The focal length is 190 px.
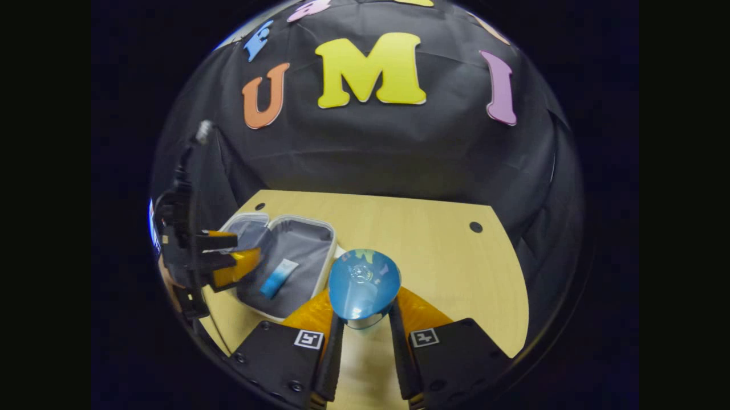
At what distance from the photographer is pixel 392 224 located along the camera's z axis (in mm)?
558

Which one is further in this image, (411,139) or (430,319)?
(411,139)

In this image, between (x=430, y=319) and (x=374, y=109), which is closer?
(x=430, y=319)

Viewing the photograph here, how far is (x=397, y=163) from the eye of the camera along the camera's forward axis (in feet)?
2.002

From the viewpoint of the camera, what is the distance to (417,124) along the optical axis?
48.4 centimetres

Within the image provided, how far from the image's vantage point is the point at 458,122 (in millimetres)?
443

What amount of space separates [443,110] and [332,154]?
42.9cm

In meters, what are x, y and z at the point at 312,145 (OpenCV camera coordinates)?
(-0.184, -0.337, 0.653)

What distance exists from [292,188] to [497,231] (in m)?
0.859

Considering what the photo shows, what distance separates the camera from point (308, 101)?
0.531 m

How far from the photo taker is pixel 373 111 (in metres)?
0.495

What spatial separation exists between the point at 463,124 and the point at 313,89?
52.8cm

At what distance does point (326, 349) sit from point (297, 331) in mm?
17

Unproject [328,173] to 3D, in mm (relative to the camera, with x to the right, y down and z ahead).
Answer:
(-127, -221, 723)

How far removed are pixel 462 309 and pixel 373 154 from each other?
587mm

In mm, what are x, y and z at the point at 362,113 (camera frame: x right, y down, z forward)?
(6, -397, 510)

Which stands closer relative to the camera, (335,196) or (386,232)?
(386,232)

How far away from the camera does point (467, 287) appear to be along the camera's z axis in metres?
0.361

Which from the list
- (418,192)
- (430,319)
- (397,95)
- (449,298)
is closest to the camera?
(430,319)

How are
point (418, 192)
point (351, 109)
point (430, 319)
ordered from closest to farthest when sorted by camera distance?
point (430, 319) < point (351, 109) < point (418, 192)

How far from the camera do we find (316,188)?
2.574ft

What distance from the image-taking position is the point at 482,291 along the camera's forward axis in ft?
1.130

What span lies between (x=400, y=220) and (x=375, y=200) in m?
0.145
